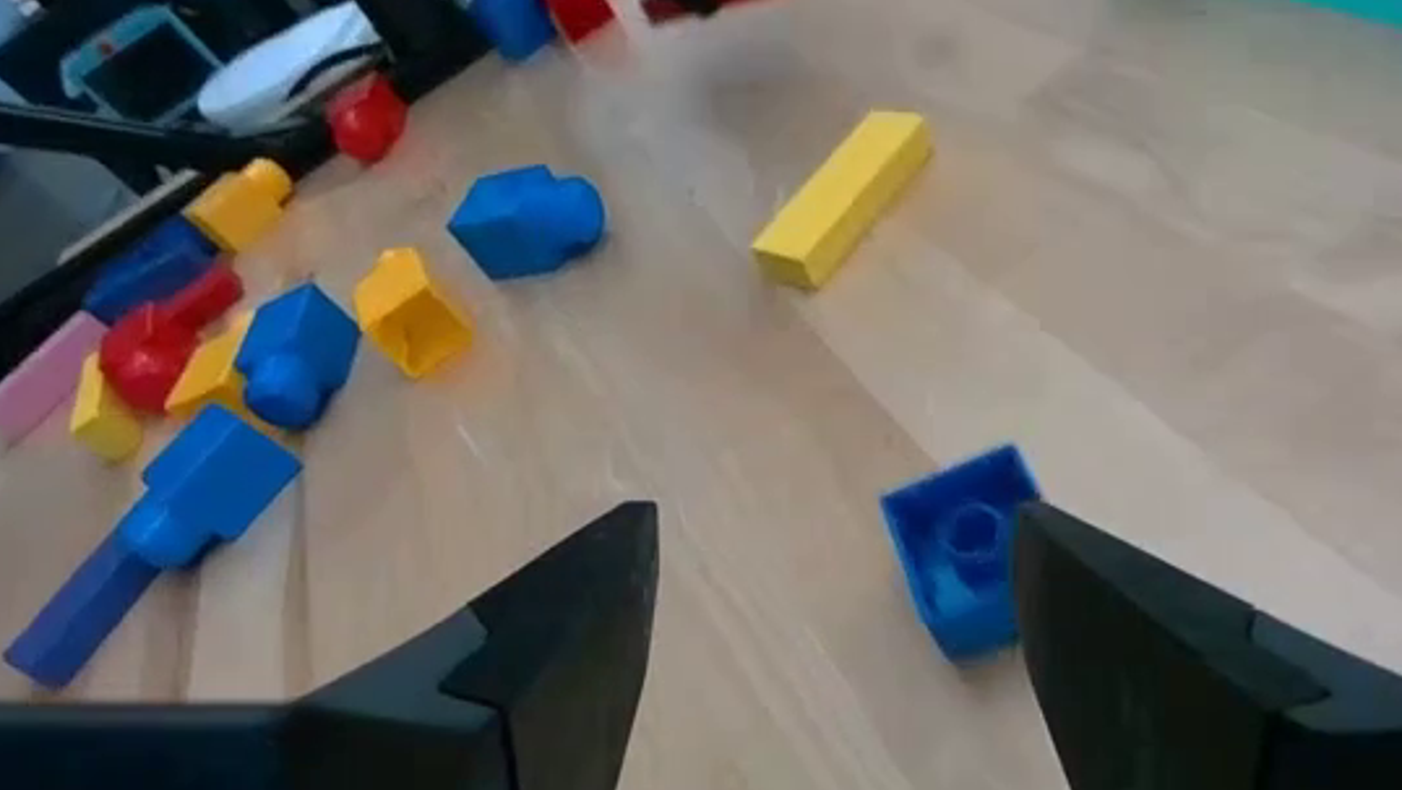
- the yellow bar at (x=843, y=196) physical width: 1 inch
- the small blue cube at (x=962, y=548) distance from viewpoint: 7 inches
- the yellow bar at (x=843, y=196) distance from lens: 11 inches
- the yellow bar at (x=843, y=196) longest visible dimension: 3 inches
